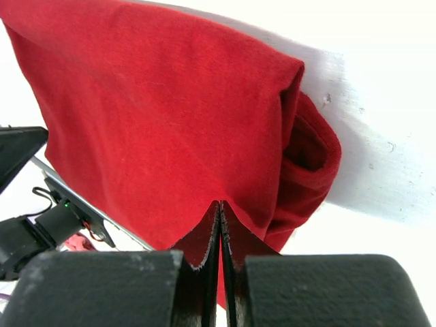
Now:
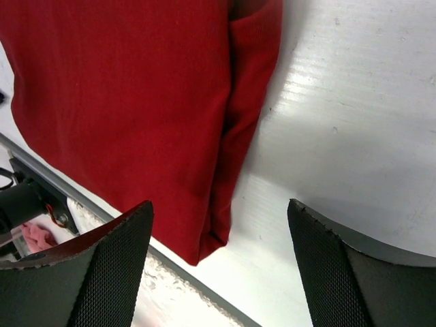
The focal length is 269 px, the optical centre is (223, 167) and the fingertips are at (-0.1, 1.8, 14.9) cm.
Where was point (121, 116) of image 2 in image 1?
[169, 192]
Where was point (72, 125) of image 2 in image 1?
[118, 187]
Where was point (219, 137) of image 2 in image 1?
[264, 232]
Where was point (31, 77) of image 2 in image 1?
[72, 135]
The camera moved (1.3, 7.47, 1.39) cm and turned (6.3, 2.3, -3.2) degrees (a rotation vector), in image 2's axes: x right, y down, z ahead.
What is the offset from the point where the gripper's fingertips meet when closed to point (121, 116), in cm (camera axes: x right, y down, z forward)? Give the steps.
Match in image 1: (169, 192)
Lens distortion: small
Without the rotation = (169, 192) rotated by (-6.3, -2.3, 3.2) degrees = (155, 219)
Disparity in y = 219 - 116 = 103 px
Pixels from centre = 219 - 167 = 52 px
Depth = (focal length * move down - pixels from centre * move ahead) / disparity = (269 * 7.47 - 52 * 1.39) / 103 = (2009.43 - 72.28) / 103 = 1937.15 / 103 = 18.8 cm
Right of the camera = (x - centre x) * depth / focal length = (121 - 223) * 18.8 / 269 = -7.1 cm
Down from the camera = (y - centre y) * depth / focal length = (116 - 167) * 18.8 / 269 = -3.6 cm
Offset = (right, down, depth) - fingertips = (-7.1, -3.6, 18.8) - (-0.1, 1.8, 14.9) = (-7.0, -5.4, 3.9) cm
Between the fingers? no
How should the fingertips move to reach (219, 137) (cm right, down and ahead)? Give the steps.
Match in image 1: (264, 232)
Lens distortion: small
Without the rotation = (264, 232) rotated by (-6.3, -2.3, 3.2) degrees = (250, 266)
Disparity in y = 266 - 137 = 129 px
Pixels from centre = 266 - 167 = 99 px
Depth = (focal length * move down - pixels from centre * move ahead) / disparity = (269 * 7.47 - 99 * 1.39) / 129 = (2009.43 - 137.61) / 129 = 1871.82 / 129 = 14.5 cm
Right of the camera = (x - centre x) * depth / focal length = (219 - 223) * 14.5 / 269 = -0.2 cm
Down from the camera = (y - centre y) * depth / focal length = (137 - 167) * 14.5 / 269 = -1.6 cm
Offset = (right, down, depth) - fingertips = (-0.2, -1.6, 14.5) - (-0.1, 1.8, 14.9) = (-0.1, -3.4, -0.4) cm
Between the fingers? no
